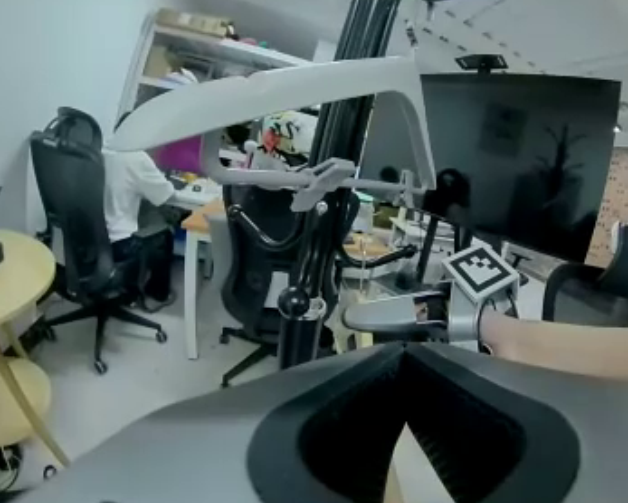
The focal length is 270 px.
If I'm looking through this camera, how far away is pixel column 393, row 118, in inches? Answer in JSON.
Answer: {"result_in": 50.4}
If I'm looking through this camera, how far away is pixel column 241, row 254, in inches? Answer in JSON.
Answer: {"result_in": 46.9}
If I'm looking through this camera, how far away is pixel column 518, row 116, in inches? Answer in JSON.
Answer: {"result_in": 30.0}
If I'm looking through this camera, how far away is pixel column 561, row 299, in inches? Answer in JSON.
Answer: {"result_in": 17.5}
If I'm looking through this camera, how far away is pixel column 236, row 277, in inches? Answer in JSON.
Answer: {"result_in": 48.1}
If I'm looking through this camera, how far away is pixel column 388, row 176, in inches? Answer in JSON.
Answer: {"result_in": 53.2}
